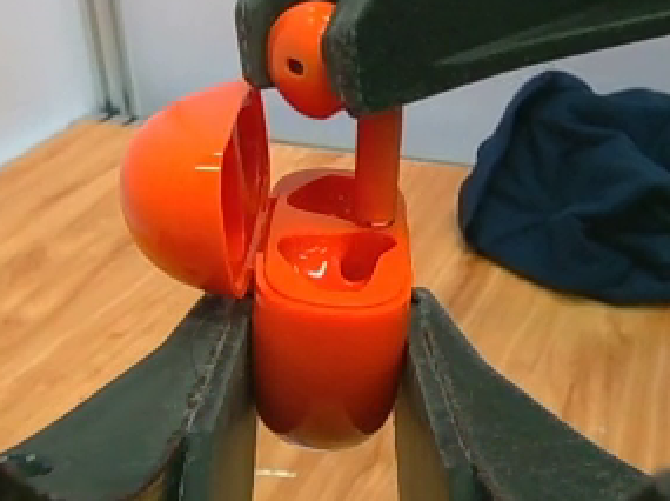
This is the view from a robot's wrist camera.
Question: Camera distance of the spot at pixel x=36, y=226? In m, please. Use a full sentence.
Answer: The z-distance from the camera to the spot at pixel x=36, y=226 is 0.722 m.

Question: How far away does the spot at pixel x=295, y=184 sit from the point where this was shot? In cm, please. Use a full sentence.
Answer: The camera sees the spot at pixel x=295, y=184 at a depth of 13.4 cm.

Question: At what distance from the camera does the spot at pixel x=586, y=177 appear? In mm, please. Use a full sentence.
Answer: The camera sees the spot at pixel x=586, y=177 at a depth of 608 mm.

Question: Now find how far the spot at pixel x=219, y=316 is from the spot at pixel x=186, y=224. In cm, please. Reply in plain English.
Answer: Straight-line distance, the spot at pixel x=186, y=224 to the spot at pixel x=219, y=316: 1.7 cm.

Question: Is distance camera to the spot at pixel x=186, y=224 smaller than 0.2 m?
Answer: Yep.

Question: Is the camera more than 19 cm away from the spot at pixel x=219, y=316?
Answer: Nope.

